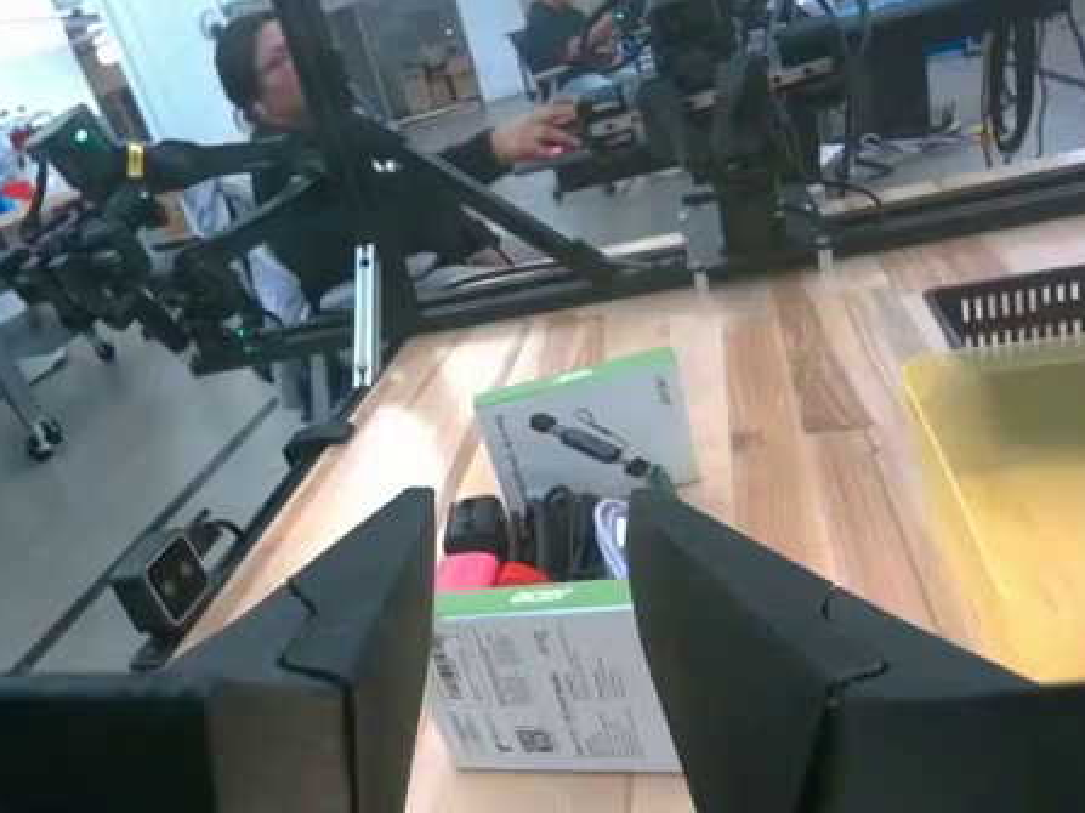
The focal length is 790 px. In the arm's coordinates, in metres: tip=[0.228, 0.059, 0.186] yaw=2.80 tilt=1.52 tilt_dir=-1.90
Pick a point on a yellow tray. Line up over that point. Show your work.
Yellow tray: pixel (1074, 428)
Spot straight below the gripper: below the image
Error right in the image ≈ 0.254 m
Error up in the image ≈ 0.249 m
Image right, in the arm's axes = (cos(yaw), sin(yaw)) = (cos(2.80), sin(2.80)) = (-0.942, 0.335)
Image up, in the arm's axes = (-sin(yaw), cos(yaw)) = (-0.335, -0.942)
Move = error right * image right + error up * image up = 0.254 * (-0.942, 0.335) + 0.249 * (-0.335, -0.942) = (-0.323, -0.149) m
New position = tip + move = (0.228, 0.059) + (-0.323, -0.149) = (-0.095, -0.090) m
Length of the move = sqrt((-0.323)^2 + (-0.149)^2) = 0.356 m
Lined up before the move (within 0.02 m)? 0.356 >= 0.02, so no
